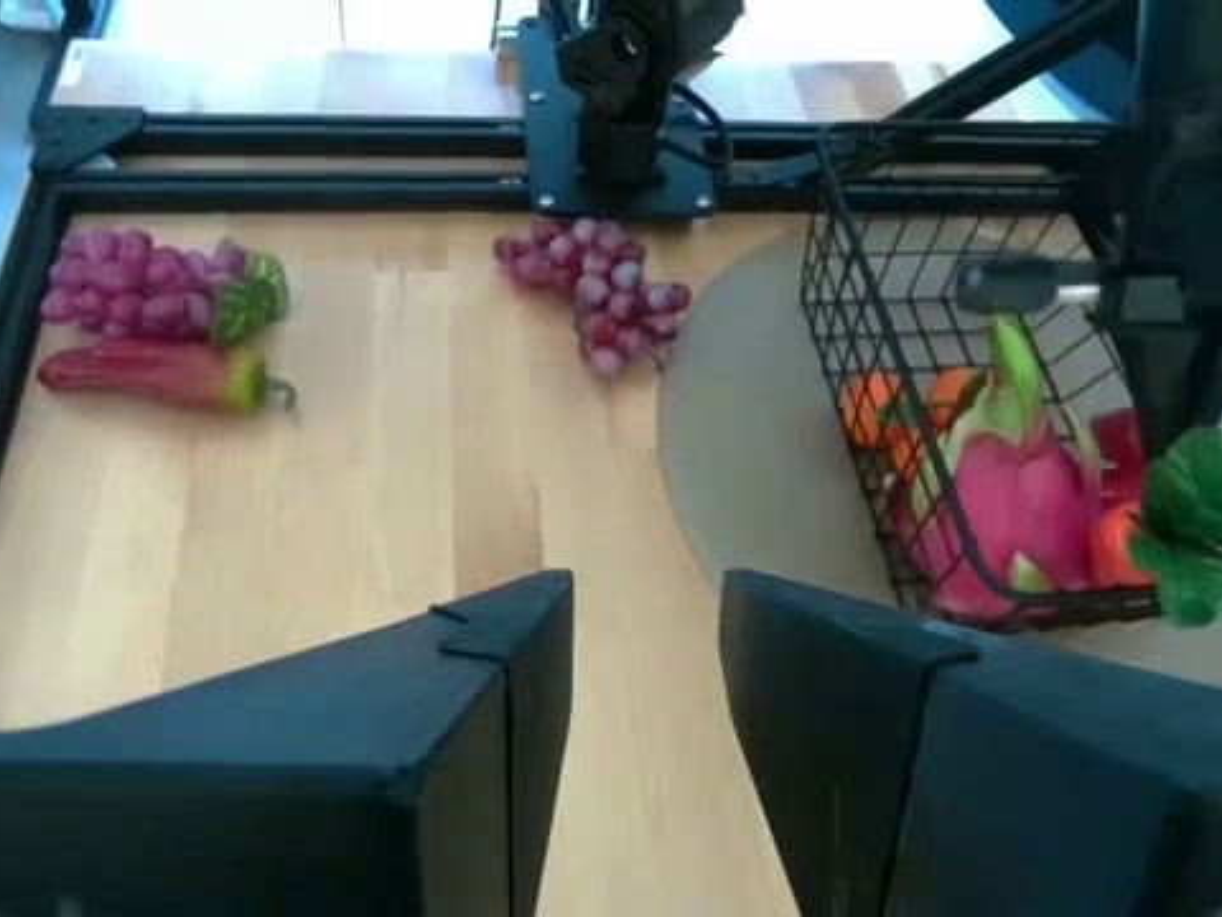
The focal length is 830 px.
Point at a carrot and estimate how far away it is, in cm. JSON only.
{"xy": [1116, 571], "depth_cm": 35.9}
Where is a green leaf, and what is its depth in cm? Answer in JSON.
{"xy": [1195, 571], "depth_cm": 30.9}
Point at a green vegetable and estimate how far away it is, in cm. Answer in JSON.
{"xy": [1207, 500], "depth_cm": 31.1}
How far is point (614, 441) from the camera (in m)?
0.499
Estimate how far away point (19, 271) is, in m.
0.515
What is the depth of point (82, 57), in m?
0.652
